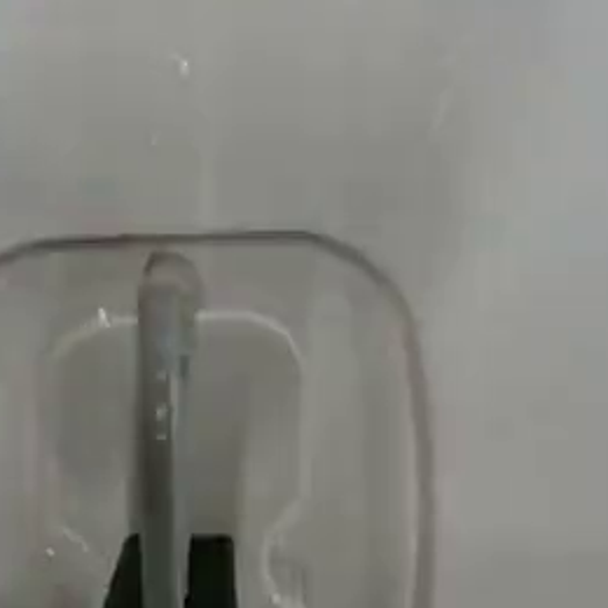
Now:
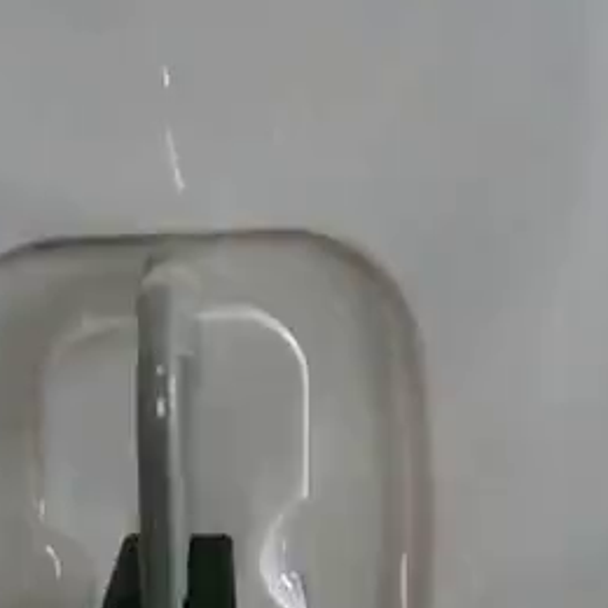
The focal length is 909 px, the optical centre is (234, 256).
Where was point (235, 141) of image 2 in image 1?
out of view
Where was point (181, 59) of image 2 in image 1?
hidden
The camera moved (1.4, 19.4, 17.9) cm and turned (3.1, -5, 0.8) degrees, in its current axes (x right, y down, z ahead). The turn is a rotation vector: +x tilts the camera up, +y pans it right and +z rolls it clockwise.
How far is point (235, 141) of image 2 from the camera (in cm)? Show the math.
In image 1: out of view, so can't triangulate
Estimated depth ≈ 17.6 cm
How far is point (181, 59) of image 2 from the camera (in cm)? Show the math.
In image 1: hidden, so can't triangulate
Estimated depth ≈ 17.1 cm
